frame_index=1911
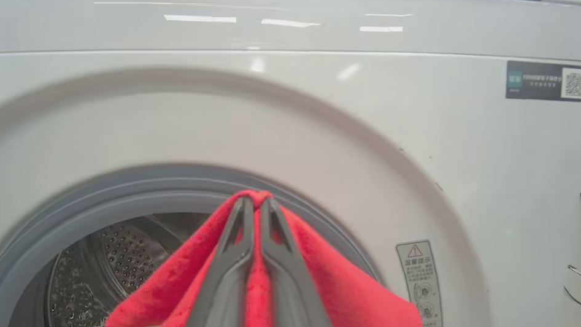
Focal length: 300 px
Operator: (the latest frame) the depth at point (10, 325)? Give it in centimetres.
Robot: 18.7
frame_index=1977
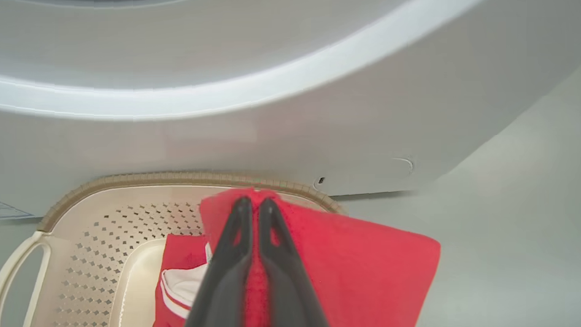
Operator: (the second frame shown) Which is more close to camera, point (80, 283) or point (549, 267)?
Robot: point (80, 283)
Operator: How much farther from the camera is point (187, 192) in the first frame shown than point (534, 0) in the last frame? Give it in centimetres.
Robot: 4.7
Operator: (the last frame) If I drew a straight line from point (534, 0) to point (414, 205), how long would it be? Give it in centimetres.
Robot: 36.3
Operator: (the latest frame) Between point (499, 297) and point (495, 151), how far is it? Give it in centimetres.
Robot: 25.9
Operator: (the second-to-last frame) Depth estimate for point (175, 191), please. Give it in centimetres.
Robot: 19.9
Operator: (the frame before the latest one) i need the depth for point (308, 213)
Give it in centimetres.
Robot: 21.1
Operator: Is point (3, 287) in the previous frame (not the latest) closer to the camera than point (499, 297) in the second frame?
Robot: yes
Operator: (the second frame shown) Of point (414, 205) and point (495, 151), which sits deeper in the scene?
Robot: point (495, 151)
